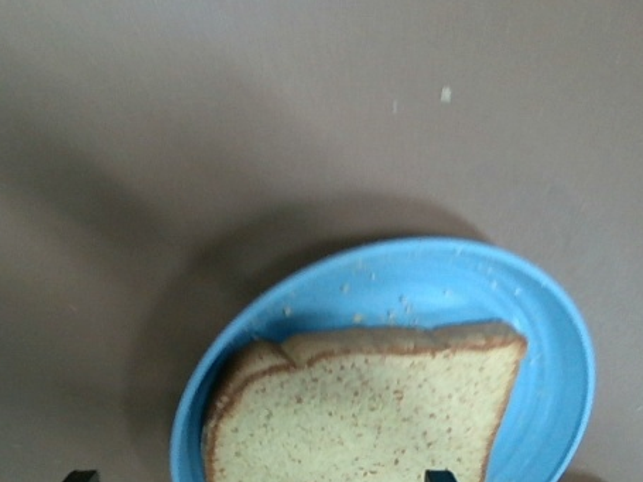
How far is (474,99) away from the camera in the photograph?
0.727ft

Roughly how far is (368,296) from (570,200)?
0.103 metres

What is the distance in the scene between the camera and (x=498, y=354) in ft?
0.781

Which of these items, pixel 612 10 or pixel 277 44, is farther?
pixel 612 10

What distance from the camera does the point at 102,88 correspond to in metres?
0.188

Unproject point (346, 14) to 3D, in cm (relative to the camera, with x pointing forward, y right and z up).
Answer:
(19.8, 0.9, 8.0)

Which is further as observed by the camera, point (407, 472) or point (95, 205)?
point (407, 472)

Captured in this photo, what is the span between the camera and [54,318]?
21.4 centimetres

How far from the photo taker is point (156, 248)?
21.3 centimetres

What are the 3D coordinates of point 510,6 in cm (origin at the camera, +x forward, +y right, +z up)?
(21.2, 7.0, 8.7)

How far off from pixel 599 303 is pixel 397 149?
14.1 cm

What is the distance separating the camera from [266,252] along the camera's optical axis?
0.737 ft

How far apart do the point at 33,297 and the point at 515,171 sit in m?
0.204

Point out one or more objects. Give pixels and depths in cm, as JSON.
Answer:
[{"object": "blue plate", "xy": [556, 354], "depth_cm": 25.7}, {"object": "bread", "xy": [365, 433], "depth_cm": 24.0}]

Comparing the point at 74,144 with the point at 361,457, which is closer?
the point at 74,144

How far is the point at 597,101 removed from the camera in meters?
0.235

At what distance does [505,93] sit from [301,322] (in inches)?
4.84

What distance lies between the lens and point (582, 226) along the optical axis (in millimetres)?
258
